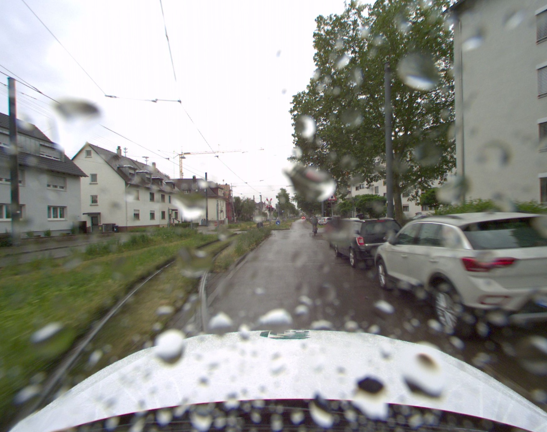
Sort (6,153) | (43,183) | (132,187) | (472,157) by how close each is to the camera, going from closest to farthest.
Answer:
(472,157), (6,153), (43,183), (132,187)

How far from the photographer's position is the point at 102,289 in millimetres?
6057

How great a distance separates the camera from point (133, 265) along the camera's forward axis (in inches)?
356

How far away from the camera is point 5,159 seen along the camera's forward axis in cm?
2226

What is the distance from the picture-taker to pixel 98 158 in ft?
129

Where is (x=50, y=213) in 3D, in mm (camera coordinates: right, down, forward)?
(-19907, -166, 27348)

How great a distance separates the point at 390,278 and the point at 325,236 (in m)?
17.3

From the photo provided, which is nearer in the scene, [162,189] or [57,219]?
[57,219]

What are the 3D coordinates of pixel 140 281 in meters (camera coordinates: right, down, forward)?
(-3.32, 1.62, 7.58)

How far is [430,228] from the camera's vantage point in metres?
4.56

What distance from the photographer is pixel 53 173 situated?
27.5 metres

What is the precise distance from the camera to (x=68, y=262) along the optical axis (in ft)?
38.9

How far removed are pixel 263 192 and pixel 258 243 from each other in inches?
923

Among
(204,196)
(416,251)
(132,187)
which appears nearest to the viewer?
(416,251)

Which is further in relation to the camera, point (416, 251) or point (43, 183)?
point (43, 183)

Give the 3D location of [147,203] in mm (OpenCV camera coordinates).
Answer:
(-18708, -1868, 45121)

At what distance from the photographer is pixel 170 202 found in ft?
177

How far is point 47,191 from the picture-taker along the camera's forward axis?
2675 centimetres

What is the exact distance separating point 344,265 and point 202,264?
4.54 meters

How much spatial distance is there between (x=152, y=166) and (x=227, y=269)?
53.1 m

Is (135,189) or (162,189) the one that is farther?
(162,189)

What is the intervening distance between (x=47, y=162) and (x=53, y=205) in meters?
3.77

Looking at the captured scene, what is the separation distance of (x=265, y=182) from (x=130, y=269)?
103 feet
